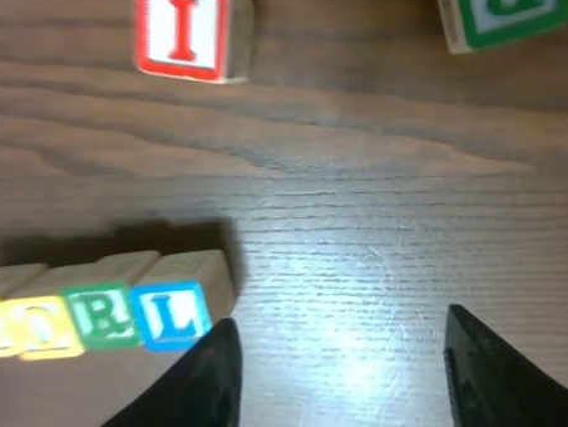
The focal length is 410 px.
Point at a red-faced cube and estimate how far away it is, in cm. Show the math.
Pixel: (193, 13)
Edge pixels: (138, 24), (252, 37)
Apparent size = √((252 - 138)² + (37 - 24)²) = 115 px
True size ≈ 3.9 cm
Depth = focal length · true size / apparent size = 410 · 3.9 / 115 = 13.9 cm
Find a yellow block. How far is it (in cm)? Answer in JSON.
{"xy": [43, 330], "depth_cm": 17.2}
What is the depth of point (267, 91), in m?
0.163
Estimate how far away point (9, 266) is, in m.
0.200
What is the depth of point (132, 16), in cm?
15.9
